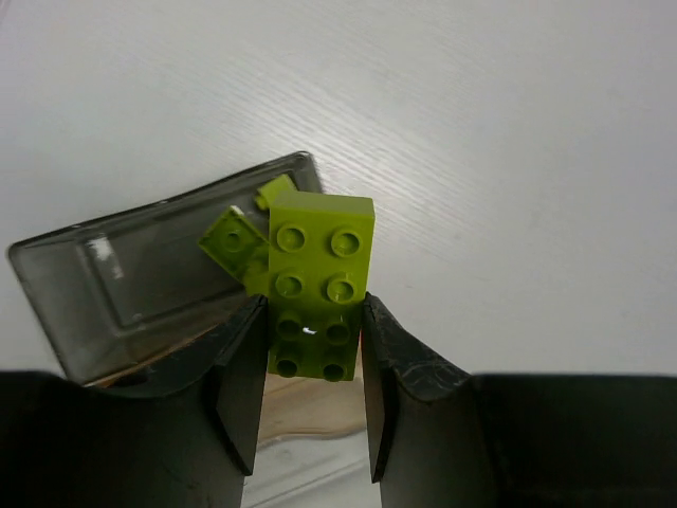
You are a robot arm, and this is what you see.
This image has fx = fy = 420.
Can I get the width of the lime green lego at (321, 232)? Use a full sentence.
The true width of the lime green lego at (321, 232) is 3 centimeters.
What is the longest measurement of the lime green lego at (321, 232)? Use a full sentence.
The object referred to as the lime green lego at (321, 232) is roughly 6 centimeters long.
Depth check: which is nearer the camera, the lime green lego at (321, 232) or the lime green brick at (231, 242)? Use a full sentence.
Between the lime green lego at (321, 232) and the lime green brick at (231, 242), the one more in the foreground is the lime green lego.
